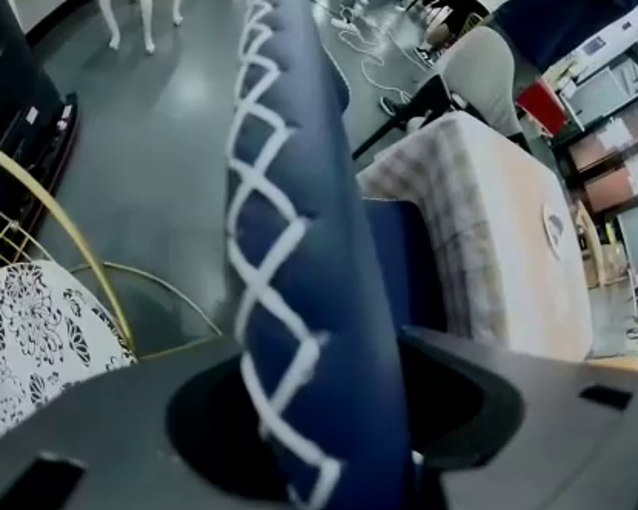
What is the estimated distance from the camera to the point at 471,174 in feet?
1.136

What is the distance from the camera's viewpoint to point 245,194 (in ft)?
0.241

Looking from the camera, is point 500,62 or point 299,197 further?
point 500,62

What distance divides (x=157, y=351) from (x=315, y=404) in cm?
83.9

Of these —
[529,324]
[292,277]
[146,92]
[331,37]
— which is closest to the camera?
[292,277]

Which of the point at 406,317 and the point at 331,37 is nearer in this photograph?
the point at 406,317

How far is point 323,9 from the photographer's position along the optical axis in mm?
1292

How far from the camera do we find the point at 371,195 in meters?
0.679

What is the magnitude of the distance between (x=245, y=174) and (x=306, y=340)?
5.6 centimetres

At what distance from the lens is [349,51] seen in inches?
49.60

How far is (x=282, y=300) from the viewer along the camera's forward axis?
0.068 meters

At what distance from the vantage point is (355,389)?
0.067 meters

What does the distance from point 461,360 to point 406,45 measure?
2661mm

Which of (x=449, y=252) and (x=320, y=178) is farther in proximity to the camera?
(x=449, y=252)

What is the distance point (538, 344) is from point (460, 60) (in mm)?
808

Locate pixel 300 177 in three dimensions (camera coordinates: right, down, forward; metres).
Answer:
(-0.006, -0.024, 0.069)

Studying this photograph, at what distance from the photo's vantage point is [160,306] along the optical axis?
2.285ft

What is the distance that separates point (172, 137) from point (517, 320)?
117.9 centimetres

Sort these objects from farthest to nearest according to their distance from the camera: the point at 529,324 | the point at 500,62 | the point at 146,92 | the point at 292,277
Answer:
the point at 146,92, the point at 500,62, the point at 529,324, the point at 292,277

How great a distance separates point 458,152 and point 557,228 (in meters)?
0.380

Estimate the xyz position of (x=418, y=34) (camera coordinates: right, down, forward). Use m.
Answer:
(1.107, -2.501, 1.763)

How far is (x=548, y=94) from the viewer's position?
83.7 cm

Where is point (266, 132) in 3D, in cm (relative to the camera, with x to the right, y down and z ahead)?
(-1.8, -4.1, 7.1)
